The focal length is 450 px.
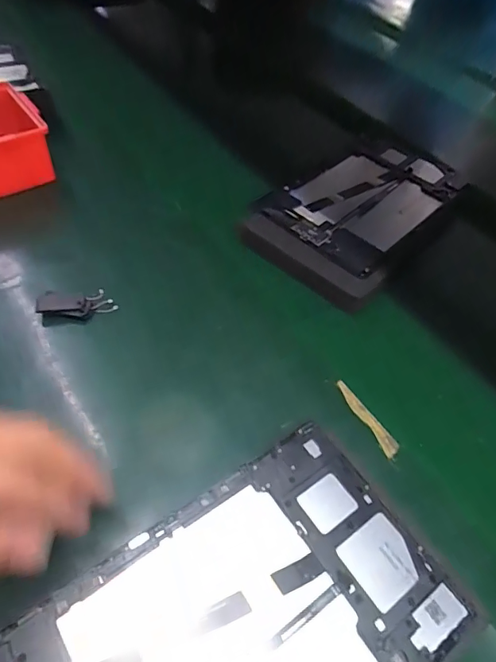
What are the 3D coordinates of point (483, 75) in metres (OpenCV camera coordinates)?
(0.609, -0.658, 1.166)

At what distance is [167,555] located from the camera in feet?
0.913

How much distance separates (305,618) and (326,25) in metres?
1.190

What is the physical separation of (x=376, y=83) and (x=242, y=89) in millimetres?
374

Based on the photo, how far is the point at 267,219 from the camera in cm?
47.4

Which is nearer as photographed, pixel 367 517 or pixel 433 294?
pixel 367 517

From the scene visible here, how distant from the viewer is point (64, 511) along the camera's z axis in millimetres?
243

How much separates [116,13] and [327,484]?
983mm

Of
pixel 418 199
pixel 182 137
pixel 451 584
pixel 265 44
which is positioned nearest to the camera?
pixel 451 584

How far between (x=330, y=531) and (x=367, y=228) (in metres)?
0.315

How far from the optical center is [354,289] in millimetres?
432

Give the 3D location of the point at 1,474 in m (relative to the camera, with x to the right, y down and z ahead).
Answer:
(-0.125, 0.073, 0.229)

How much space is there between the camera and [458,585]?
0.273 m

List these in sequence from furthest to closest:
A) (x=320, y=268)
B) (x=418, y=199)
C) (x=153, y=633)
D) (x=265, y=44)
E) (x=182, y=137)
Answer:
(x=182, y=137), (x=265, y=44), (x=418, y=199), (x=320, y=268), (x=153, y=633)

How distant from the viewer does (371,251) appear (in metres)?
0.454

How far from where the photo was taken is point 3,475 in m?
0.229

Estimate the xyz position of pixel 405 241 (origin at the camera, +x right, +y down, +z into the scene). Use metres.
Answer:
(0.168, -0.095, 0.480)

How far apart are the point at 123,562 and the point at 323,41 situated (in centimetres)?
119.9

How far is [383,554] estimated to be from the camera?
0.921 ft

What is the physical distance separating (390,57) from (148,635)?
134.3 cm

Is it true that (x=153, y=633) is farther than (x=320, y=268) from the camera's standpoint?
No

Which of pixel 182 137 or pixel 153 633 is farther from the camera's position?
pixel 182 137

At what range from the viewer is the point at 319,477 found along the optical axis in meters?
0.305
